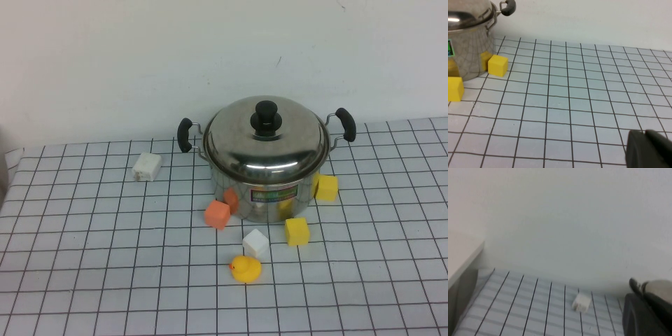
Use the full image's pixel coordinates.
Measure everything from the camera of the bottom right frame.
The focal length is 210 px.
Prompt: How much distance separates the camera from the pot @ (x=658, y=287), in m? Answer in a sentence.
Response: The distance from the camera to the pot @ (x=658, y=287) is 0.688 m.

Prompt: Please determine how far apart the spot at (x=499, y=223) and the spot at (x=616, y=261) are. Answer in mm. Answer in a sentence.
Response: The 3D distance between the spot at (x=499, y=223) and the spot at (x=616, y=261) comes to 393 mm.

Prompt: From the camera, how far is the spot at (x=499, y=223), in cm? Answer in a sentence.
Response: The estimated depth of the spot at (x=499, y=223) from the camera is 65.9 cm.

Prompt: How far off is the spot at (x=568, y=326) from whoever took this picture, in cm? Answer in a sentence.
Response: From the lens, the spot at (x=568, y=326) is about 59.0 cm away.

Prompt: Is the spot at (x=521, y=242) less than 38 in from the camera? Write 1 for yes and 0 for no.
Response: 1

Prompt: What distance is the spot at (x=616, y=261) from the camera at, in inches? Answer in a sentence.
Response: From where the picture was taken, the spot at (x=616, y=261) is about 27.4 in away.

